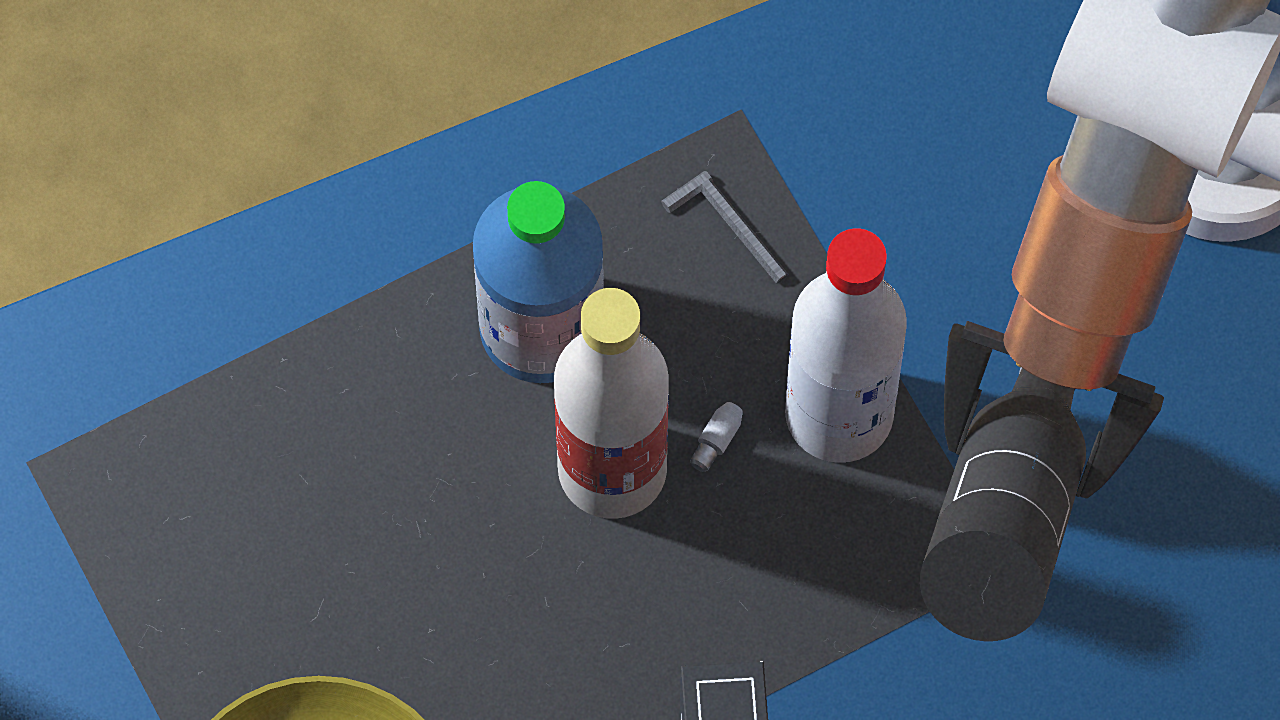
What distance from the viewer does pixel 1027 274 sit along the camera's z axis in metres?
2.372

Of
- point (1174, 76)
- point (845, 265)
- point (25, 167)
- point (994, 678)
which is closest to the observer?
point (1174, 76)

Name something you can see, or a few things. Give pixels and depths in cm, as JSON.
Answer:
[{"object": "bottle", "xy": [1005, 513], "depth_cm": 235.0}]

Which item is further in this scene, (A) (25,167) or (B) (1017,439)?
(A) (25,167)

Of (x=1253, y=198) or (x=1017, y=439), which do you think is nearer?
(x=1017, y=439)

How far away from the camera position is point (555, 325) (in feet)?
8.761

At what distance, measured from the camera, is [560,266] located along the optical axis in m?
2.628

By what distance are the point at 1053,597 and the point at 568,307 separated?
1.020ft

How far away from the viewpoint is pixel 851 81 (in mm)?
2815

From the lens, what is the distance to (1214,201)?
2.752m

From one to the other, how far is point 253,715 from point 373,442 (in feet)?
0.577

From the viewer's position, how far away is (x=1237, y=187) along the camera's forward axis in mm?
2755

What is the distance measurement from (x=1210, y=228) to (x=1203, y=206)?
0.055 feet

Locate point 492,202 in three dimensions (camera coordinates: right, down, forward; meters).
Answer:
(-0.079, -0.084, 2.659)

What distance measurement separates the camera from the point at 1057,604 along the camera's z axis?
2706mm

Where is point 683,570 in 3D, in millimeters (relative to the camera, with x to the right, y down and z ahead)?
(24, 115, 2712)

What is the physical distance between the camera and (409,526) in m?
2.721

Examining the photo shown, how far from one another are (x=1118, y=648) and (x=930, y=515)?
12.6 cm
